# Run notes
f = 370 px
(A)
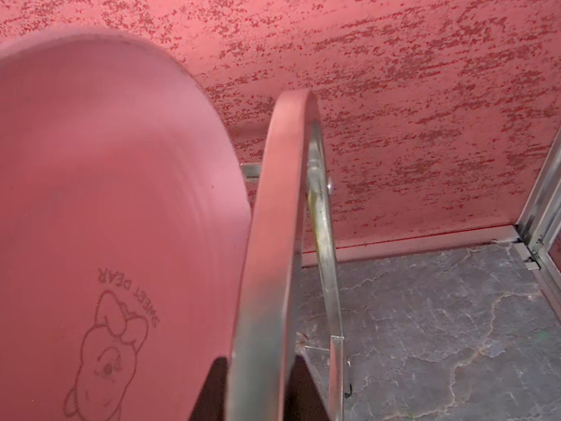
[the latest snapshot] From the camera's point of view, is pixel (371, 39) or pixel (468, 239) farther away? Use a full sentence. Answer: Of pixel (468, 239) and pixel (371, 39), the one farther from the camera is pixel (468, 239).
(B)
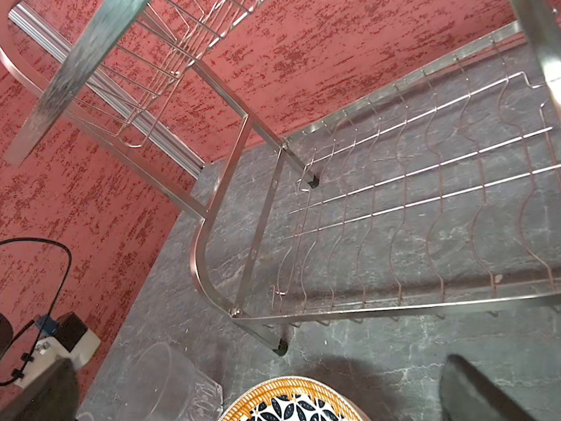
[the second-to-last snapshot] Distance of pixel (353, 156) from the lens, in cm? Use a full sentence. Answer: The depth at pixel (353, 156) is 45.6 cm.
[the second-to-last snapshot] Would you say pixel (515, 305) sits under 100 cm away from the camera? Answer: Yes.
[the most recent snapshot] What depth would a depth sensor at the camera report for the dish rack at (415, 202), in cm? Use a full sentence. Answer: The range from the camera to the dish rack at (415, 202) is 42.2 cm.
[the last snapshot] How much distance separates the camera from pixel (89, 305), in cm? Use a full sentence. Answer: The range from the camera to pixel (89, 305) is 76.2 cm.
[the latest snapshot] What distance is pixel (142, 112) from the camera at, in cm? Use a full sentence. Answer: Pixel (142, 112) lies at roughly 85.9 cm from the camera.
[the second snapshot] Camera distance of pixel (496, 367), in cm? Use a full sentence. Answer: The distance between the lens and pixel (496, 367) is 29.6 cm.
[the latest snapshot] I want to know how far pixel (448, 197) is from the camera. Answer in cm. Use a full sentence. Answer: From the lens, pixel (448, 197) is about 39.8 cm away.
